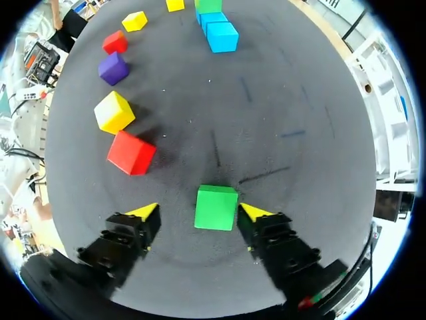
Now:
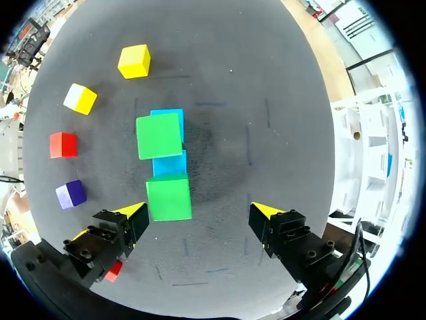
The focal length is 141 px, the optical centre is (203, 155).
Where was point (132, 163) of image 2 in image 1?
[182, 36]
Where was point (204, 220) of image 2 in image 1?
[253, 61]
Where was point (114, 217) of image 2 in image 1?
on the gripper
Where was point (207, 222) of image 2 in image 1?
[257, 62]
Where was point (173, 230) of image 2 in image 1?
[227, 70]
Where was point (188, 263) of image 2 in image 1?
[254, 115]
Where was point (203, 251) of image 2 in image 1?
[266, 95]
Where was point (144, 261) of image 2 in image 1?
[193, 124]
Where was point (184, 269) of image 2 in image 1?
[251, 129]
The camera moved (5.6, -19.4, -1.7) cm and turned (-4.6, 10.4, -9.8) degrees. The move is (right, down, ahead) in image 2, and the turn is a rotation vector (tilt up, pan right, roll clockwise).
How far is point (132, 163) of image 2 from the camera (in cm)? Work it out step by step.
Same point in image 1: (182, 36)
Lens distortion: too large to triangulate
Estimated depth ≈ 14.3 cm
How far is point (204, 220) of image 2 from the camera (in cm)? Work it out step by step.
Same point in image 1: (253, 61)
Lens distortion: too large to triangulate
Estimated depth ≈ 15.5 cm
